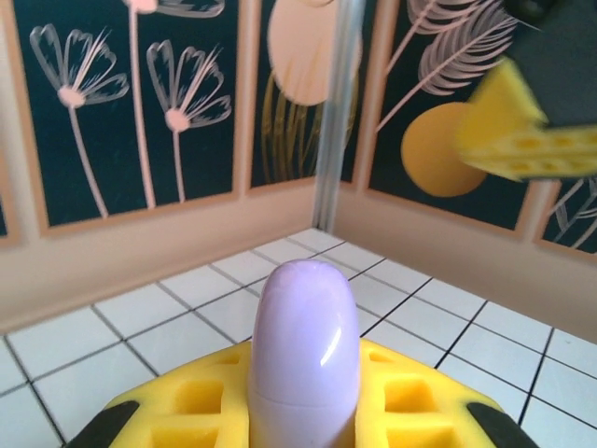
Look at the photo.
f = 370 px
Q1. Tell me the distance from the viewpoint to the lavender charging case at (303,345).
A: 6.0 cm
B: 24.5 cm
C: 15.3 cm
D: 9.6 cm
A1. A: 6.0 cm

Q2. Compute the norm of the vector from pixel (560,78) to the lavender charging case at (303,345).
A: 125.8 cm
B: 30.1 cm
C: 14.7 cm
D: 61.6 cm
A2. C: 14.7 cm

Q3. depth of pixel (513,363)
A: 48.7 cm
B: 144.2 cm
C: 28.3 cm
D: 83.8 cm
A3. A: 48.7 cm

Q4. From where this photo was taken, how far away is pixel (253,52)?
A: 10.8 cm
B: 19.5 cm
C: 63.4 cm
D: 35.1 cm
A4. C: 63.4 cm

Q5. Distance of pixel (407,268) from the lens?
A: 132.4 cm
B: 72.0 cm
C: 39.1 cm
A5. B: 72.0 cm

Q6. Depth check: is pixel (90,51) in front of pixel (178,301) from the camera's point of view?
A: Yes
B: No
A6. A: Yes

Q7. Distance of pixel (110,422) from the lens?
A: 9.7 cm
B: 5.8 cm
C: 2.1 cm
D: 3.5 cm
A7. B: 5.8 cm

